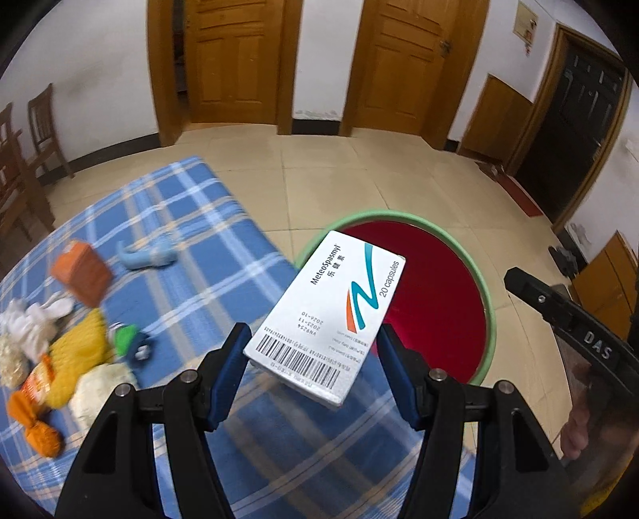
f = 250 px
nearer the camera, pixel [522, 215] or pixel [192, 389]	Pixel [192, 389].
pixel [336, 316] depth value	111 millimeters.
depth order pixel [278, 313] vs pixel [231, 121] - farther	Pixel [231, 121].
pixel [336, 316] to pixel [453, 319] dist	269 millimeters.
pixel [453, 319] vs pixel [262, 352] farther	Pixel [453, 319].
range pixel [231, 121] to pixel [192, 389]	2101 millimeters.
